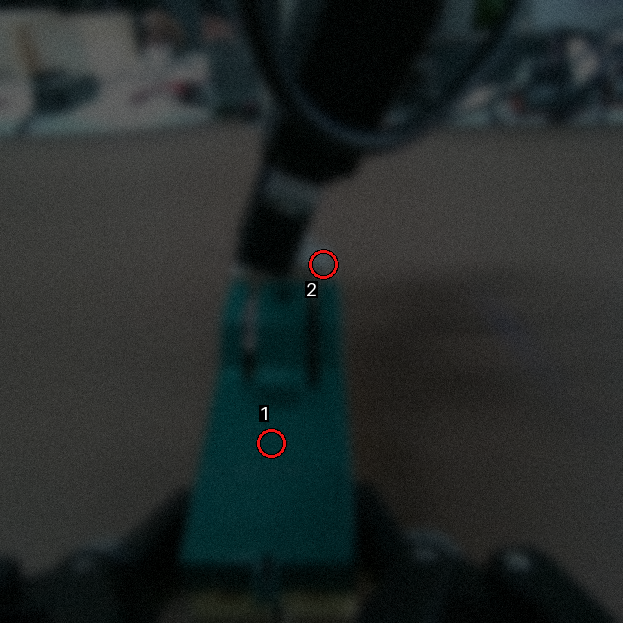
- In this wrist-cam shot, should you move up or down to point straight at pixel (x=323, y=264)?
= up
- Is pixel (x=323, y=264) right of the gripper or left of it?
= right
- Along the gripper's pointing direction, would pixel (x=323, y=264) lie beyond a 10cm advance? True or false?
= false
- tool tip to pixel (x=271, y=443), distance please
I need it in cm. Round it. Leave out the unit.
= 3
